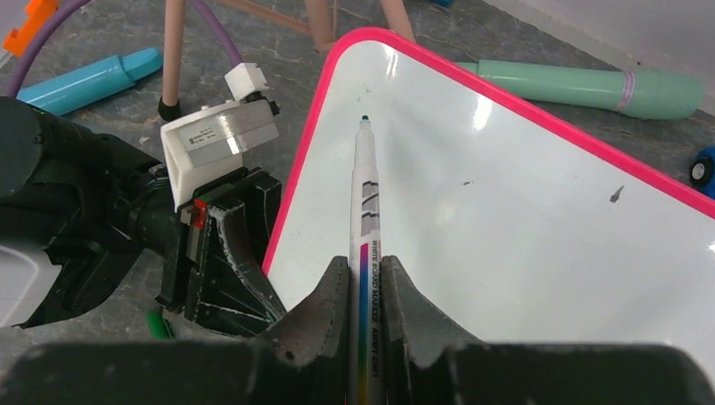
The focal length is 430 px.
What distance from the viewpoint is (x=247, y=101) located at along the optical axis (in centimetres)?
25.9

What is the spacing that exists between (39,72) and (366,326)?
0.52 m

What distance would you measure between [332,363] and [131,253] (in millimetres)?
290

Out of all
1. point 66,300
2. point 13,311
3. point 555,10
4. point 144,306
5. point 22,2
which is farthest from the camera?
point 22,2

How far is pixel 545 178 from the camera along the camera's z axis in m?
0.19

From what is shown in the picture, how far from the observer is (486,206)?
20.5 cm

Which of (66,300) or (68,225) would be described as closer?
(68,225)

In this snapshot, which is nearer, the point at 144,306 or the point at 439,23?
the point at 144,306

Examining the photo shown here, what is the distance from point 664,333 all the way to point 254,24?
452 mm

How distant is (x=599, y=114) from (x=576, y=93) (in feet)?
0.14

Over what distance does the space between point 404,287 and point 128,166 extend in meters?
0.25

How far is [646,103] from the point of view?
1.247ft

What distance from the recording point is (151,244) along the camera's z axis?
28.4 centimetres

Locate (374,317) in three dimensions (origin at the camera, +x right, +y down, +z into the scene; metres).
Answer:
(0.004, 0.030, 0.111)

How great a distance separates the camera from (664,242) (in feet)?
0.58

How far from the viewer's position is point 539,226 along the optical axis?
0.20m

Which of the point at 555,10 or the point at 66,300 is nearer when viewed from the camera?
the point at 66,300

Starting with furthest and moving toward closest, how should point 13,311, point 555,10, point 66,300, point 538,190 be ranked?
point 555,10 → point 66,300 → point 13,311 → point 538,190

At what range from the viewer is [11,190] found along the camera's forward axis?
22.1cm

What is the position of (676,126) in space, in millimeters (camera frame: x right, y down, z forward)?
(313, -75, 406)

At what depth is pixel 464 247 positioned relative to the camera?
0.715 ft

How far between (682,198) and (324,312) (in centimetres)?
15.7

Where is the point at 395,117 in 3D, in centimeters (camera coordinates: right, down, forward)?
(1.9, -4.1, 20.8)
